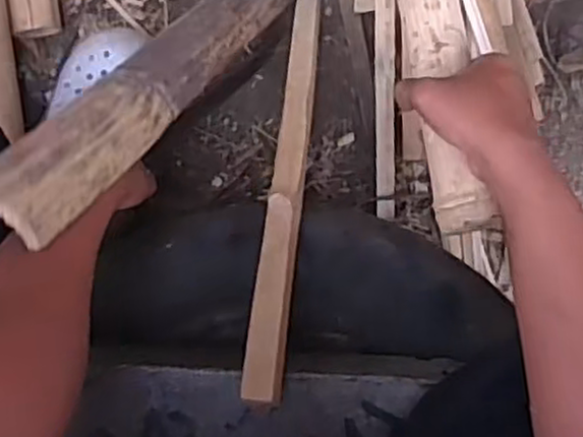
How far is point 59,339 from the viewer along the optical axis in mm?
399

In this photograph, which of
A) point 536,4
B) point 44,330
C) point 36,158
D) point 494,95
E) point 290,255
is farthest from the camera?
point 536,4

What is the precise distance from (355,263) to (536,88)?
339 millimetres

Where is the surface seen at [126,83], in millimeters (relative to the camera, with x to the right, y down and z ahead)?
(-124, -102, 557)

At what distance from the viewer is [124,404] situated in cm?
55.3

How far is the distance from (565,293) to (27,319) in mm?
305

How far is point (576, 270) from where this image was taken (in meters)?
0.45

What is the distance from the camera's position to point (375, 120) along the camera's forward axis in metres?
0.83

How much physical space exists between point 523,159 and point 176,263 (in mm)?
311

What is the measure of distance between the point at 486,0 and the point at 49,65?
0.49 meters

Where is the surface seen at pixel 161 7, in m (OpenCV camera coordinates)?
(-0.147, -0.239, 0.832)

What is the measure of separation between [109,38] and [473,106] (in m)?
0.45

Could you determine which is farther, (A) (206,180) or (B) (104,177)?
(A) (206,180)

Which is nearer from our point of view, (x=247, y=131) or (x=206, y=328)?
(x=206, y=328)

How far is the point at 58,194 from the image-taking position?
0.45 m

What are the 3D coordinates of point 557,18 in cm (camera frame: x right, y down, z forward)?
(29.6, -22.3, 82.4)

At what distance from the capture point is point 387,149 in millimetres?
827

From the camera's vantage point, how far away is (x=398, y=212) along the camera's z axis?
836 millimetres

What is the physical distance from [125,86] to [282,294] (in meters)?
0.20

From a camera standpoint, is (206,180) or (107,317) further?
(206,180)

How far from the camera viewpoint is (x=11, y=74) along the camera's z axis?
0.78 metres

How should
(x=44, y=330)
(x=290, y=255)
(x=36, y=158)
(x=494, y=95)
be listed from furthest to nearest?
1. (x=290, y=255)
2. (x=494, y=95)
3. (x=36, y=158)
4. (x=44, y=330)

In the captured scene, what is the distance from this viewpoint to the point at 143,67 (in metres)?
0.58
